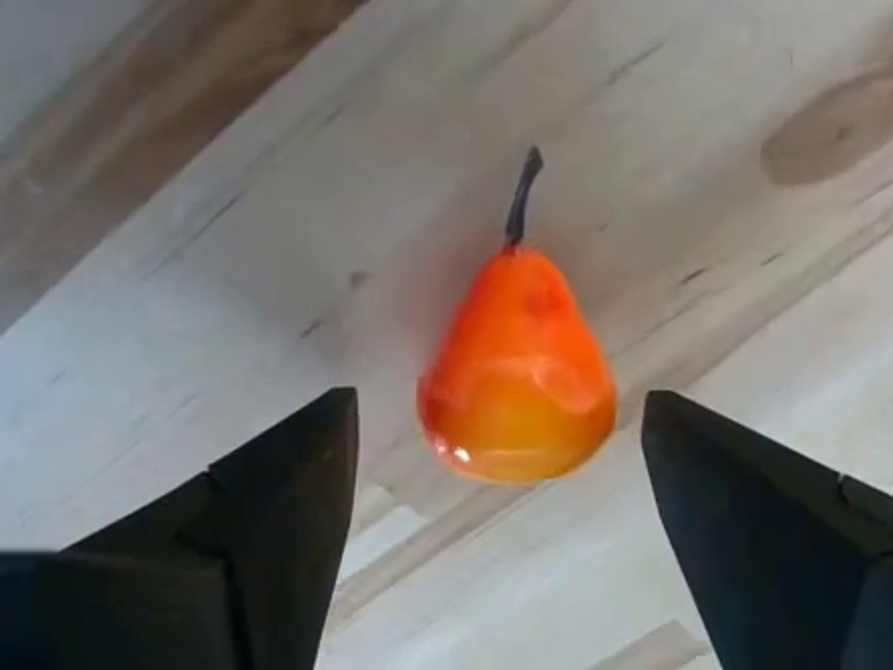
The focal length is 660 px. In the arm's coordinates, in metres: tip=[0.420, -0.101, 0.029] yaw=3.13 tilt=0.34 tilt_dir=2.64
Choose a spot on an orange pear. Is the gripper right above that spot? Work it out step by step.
Orange pear: at (513, 375)
Where the gripper would land: (503, 431)
Offset right in the picture ≈ -0.001 m
Offset up in the picture ≈ 0.015 m
Picture right, in the arm's axes = (cos(yaw), sin(yaw)) = (cos(3.13), sin(3.13)) = (-1.000, 0.012)
Picture up, in the arm's axes = (-sin(yaw), cos(yaw)) = (-0.012, -1.000)
Move = offset right * picture right + offset up * picture up = -0.001 * (-1.000, 0.012) + 0.015 * (-0.012, -1.000) = (0.001, -0.015) m
New position = tip + move = (0.420, -0.101) + (0.001, -0.015) = (0.421, -0.116) m
Distance to move = sqrt(0.001^2 + (-0.015)^2) = 0.015 m
Lined up (within 0.02 m)? 0.015 < 0.02, so yes
